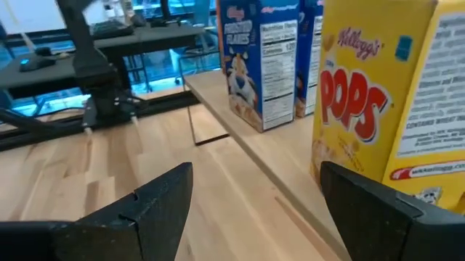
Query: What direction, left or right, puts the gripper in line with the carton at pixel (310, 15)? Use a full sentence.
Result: Measured against the claw, the carton at pixel (310, 15) lies right.
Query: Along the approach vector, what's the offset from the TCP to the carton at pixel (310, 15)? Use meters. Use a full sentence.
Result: The carton at pixel (310, 15) lies ahead of the gripper tips, along the gripper axis, by 0.134 m.
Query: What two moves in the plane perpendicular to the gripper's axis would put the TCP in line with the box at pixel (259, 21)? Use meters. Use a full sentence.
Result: In the gripper frame, pointing the fingers straight at the box at pixel (259, 21) calls for a shift of 0.007 m right and 0.072 m up.
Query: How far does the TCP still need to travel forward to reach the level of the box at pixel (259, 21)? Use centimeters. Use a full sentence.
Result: The along-axis distance from the fingertips to the box at pixel (259, 21) works out to 10.7 cm.
